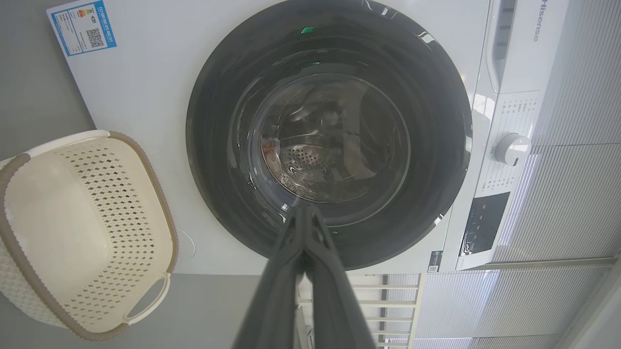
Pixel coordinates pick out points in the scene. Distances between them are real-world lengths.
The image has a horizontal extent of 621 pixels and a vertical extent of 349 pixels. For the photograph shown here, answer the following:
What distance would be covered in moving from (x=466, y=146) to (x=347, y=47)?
0.762 ft

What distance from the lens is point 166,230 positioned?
45.6cm

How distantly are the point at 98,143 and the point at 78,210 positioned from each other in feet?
0.482

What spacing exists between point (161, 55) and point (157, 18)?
0.053 m

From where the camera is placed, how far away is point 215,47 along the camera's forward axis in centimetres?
33.4

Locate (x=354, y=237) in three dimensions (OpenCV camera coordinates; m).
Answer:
(0.087, 0.136, 0.456)

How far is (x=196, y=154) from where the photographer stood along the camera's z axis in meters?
0.393

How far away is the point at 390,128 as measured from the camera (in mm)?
406

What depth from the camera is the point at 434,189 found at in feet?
1.286

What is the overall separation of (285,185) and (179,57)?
28.8 centimetres

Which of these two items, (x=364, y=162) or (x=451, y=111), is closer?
(x=451, y=111)

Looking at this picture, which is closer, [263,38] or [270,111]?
[263,38]

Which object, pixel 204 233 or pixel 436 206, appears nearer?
pixel 436 206

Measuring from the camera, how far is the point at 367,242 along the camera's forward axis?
451mm

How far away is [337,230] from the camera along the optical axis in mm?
465

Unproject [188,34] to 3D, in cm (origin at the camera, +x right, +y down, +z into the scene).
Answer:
(-18.4, -20.3, 35.3)

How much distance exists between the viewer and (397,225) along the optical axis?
43.2 cm

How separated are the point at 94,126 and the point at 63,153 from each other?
0.338ft

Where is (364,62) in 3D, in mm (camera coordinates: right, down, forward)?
(80, -154, 345)

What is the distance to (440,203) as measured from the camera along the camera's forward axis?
39.4 centimetres

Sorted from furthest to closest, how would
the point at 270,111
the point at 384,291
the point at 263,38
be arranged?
the point at 384,291, the point at 270,111, the point at 263,38

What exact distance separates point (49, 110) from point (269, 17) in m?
0.397

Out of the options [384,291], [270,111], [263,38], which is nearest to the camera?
[263,38]
